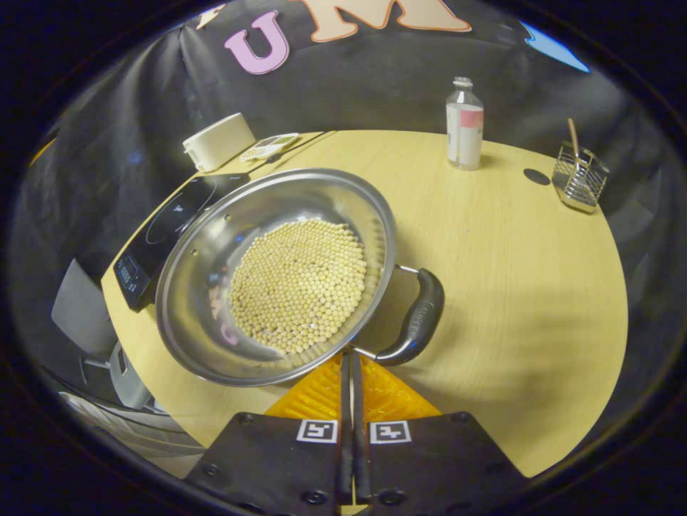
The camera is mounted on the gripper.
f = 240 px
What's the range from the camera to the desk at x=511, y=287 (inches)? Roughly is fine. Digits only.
8
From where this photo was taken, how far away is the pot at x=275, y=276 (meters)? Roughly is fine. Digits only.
0.26
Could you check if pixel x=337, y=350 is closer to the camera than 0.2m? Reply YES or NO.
YES.
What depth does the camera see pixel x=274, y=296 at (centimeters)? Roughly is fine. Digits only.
24
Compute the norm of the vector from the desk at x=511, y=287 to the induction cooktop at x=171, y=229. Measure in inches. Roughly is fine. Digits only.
21
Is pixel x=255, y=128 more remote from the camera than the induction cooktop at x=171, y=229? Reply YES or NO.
YES.
